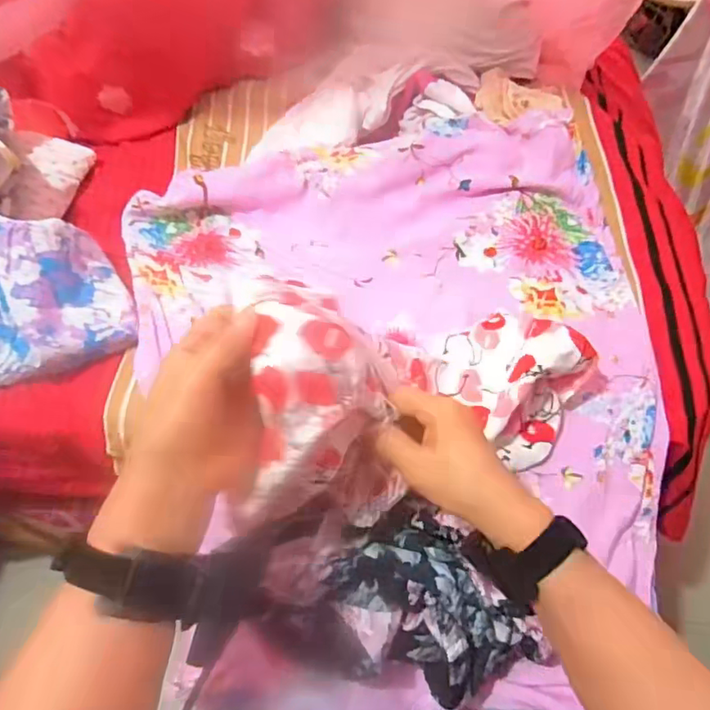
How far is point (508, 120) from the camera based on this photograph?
69.0 centimetres

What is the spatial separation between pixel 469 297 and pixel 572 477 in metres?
0.231

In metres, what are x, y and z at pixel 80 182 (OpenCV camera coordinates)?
(-0.339, -0.216, 0.737)

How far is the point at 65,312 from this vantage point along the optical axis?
592 millimetres

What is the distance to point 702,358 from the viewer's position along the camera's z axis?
1.896 feet

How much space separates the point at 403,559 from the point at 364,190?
1.457 ft

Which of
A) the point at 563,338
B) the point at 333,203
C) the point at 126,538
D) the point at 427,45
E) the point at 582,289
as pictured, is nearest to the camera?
the point at 126,538

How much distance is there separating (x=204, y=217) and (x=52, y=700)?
0.541 meters

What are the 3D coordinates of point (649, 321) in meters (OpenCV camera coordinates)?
(0.338, -0.039, 0.603)

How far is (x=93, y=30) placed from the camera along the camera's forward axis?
699 mm

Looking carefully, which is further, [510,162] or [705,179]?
[705,179]

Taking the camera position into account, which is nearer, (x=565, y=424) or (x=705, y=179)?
(x=565, y=424)

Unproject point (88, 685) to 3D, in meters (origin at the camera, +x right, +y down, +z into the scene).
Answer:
(-0.144, 0.182, 0.316)

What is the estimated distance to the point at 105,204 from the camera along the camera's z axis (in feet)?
2.444

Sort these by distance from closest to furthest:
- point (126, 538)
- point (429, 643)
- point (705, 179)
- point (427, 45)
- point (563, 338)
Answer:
point (126, 538)
point (429, 643)
point (563, 338)
point (427, 45)
point (705, 179)

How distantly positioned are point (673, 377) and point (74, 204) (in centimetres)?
74.2

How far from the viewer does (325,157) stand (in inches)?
27.83

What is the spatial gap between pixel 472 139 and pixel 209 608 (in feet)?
1.958

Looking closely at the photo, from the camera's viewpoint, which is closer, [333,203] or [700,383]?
[700,383]

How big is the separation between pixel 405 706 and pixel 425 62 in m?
0.763

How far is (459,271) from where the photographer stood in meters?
0.651

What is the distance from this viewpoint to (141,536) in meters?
0.321

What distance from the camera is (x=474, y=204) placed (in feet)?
2.233
